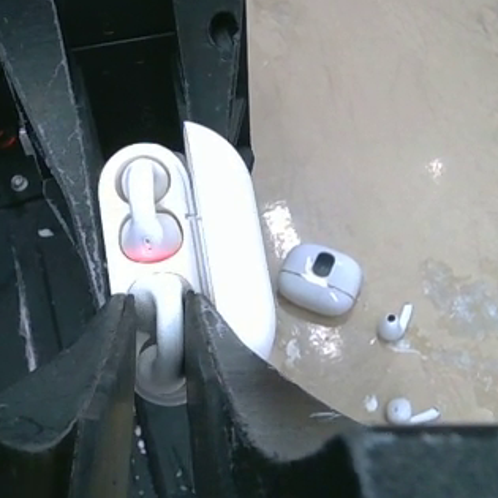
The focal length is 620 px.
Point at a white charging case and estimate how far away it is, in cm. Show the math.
Location: (220, 258)
Edges: (108, 262), (261, 234)
Span in the image = sqrt((261 - 108)**2 + (262 - 234)**2) = 156 px
True span ~ 3.8 cm
Distance from the camera = focal length * true span / span in the image = 620 * 3.8 / 156 = 15.1 cm
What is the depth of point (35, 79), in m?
0.164
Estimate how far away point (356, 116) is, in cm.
50.1
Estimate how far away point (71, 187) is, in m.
0.163
